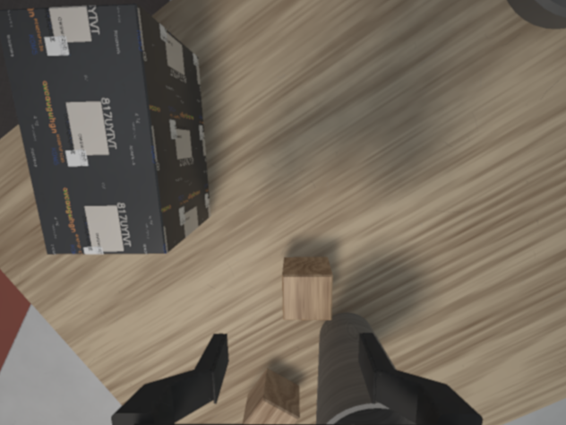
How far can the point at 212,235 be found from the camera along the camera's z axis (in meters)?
0.24

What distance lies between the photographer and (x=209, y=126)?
0.22 m

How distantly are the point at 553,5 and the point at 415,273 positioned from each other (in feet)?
0.64

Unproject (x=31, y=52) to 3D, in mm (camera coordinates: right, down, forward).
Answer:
(-116, -74, 137)

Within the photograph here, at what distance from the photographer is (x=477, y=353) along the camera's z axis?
0.842 feet

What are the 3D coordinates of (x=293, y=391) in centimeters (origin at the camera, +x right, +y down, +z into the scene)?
(0.9, 15.8, 26.1)

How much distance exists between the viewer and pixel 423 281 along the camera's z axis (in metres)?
0.24

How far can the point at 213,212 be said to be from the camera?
238mm

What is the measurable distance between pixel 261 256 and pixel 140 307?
0.393ft

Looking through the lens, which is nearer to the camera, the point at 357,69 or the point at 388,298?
the point at 357,69

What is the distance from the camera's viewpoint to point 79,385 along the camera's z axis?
284 millimetres

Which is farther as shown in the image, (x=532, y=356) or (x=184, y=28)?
(x=532, y=356)

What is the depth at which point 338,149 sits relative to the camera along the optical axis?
0.731ft

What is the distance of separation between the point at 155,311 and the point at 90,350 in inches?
3.07

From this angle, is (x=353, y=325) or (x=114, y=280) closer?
(x=353, y=325)

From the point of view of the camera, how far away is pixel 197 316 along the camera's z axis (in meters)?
0.26

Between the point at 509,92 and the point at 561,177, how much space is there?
0.251 ft
